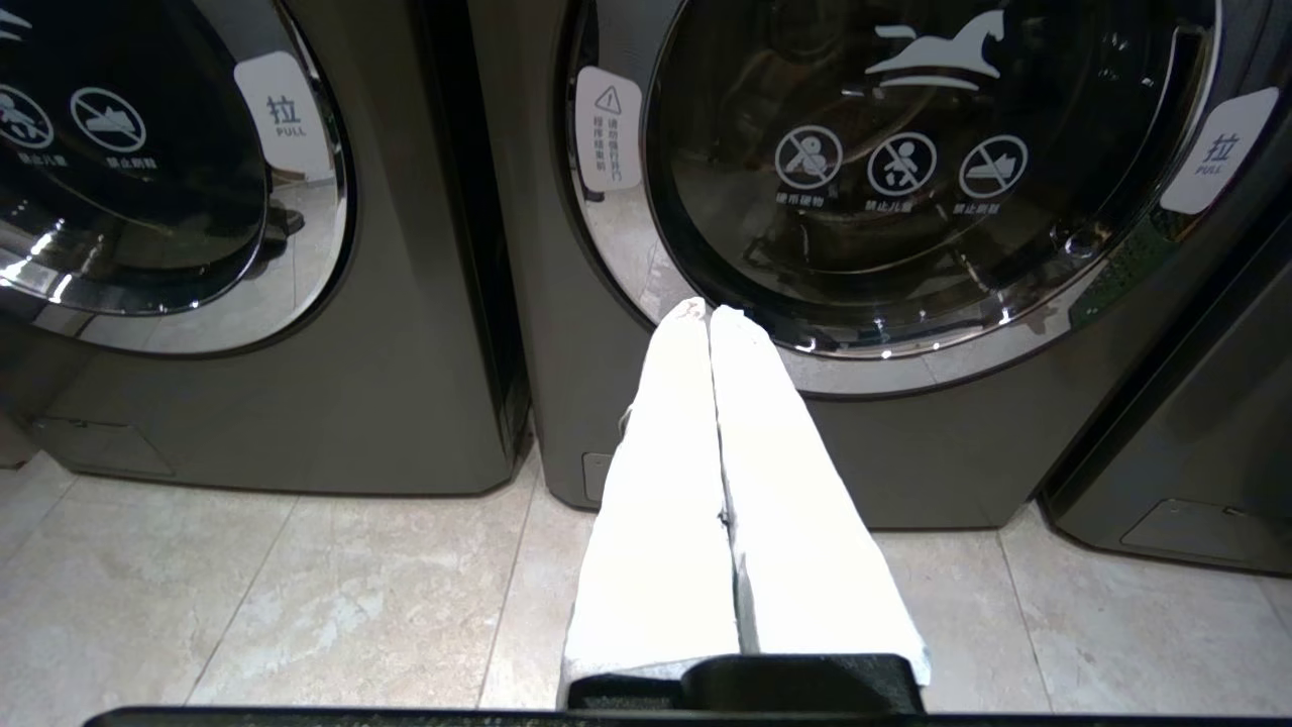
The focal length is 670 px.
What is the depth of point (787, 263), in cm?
60.6
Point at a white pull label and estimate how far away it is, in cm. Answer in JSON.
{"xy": [608, 94], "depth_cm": 49.3}
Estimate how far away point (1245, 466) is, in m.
0.73
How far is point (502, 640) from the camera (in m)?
0.81
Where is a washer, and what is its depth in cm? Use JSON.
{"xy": [962, 286], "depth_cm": 61.0}
